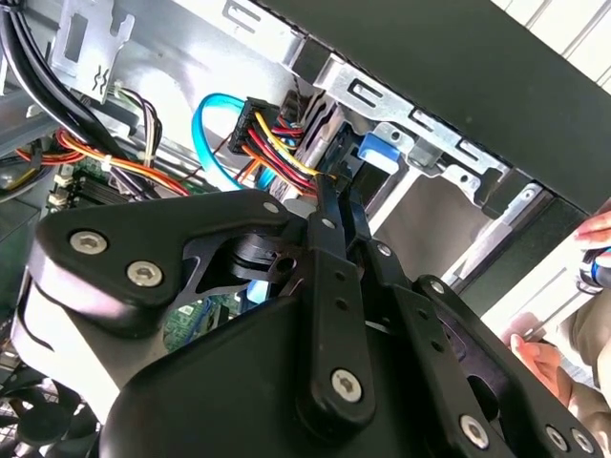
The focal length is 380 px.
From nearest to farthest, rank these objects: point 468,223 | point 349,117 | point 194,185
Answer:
point 349,117, point 468,223, point 194,185

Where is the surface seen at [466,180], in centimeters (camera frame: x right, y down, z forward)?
(6.8, -1.9, 15.8)

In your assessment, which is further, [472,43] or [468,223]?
[468,223]

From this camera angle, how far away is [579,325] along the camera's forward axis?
2.022ft

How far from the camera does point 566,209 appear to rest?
14.7 cm

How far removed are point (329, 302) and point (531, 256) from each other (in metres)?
0.118

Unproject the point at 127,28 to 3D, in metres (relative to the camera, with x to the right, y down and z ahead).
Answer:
(-0.103, -0.115, 0.217)

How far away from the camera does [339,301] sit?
8.6 centimetres

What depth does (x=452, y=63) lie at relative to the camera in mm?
121

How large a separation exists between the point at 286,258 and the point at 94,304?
0.057 metres

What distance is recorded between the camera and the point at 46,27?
0.846 ft

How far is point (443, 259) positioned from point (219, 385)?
162 millimetres

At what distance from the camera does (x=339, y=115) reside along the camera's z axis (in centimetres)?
16.6

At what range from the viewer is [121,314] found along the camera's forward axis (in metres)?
0.067

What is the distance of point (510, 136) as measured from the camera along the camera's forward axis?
0.133 metres

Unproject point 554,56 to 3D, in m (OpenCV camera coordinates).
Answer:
(0.080, -0.055, 0.120)

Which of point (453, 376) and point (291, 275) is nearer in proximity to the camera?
point (453, 376)

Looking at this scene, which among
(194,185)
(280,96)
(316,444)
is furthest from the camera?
(194,185)

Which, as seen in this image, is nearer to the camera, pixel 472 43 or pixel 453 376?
pixel 453 376

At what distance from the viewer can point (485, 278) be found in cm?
16.5

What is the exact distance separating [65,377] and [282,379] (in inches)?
1.70

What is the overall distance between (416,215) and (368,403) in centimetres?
21.4

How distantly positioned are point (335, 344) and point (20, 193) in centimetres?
33.9
